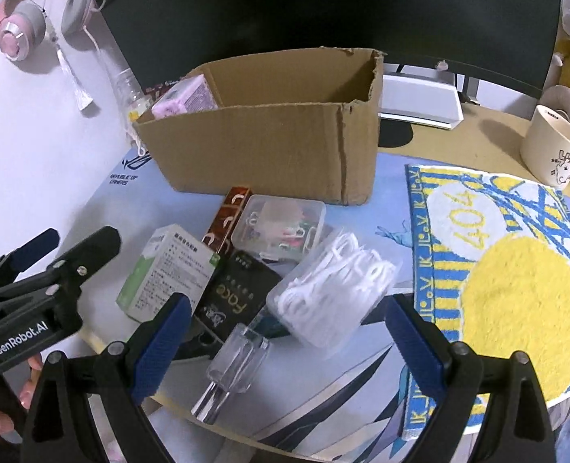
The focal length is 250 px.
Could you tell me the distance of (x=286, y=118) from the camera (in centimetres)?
14.8

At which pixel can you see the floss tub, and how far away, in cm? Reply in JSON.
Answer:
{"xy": [329, 285], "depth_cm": 15.7}

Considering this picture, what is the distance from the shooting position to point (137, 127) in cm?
19.6

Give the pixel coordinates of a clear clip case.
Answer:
(280, 220)

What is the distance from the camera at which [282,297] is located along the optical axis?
0.16 meters

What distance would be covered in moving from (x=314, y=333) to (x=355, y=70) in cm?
26.6

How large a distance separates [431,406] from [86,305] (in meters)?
0.34

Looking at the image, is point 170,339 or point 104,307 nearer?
point 170,339

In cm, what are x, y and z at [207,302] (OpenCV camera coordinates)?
(-5.7, 5.3, 17.3)

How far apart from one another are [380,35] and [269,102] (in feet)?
0.56

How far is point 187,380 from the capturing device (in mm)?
154

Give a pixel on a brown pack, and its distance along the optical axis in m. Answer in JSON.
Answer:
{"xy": [227, 216], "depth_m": 0.211}

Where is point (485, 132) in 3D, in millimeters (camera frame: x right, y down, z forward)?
(299, -145, 259)

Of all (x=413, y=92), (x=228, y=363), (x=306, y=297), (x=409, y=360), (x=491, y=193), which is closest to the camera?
(x=409, y=360)

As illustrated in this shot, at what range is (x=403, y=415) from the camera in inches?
4.57

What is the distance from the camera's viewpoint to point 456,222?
18.7 cm

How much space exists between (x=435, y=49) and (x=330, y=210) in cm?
22.9

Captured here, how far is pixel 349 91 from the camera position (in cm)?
25.6

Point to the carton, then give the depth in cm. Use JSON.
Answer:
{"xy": [272, 140], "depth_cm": 16.8}

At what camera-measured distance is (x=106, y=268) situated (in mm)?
232

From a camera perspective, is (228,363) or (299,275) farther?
(299,275)

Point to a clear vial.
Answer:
(234, 366)
